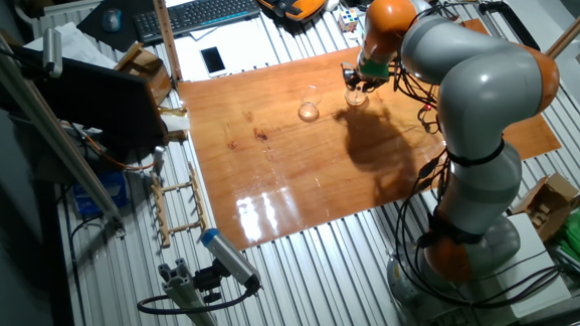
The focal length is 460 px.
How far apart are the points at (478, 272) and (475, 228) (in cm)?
11.1
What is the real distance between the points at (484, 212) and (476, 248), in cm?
8.5
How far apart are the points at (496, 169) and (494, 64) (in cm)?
19.4
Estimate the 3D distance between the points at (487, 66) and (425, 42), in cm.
18.1
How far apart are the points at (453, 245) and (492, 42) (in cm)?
40.7
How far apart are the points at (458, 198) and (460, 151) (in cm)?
12.5
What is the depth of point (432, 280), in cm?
99.2
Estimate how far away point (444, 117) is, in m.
0.806
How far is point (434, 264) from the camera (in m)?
0.968
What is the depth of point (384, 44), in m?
1.117
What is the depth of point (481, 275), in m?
0.959
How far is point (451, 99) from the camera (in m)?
0.779
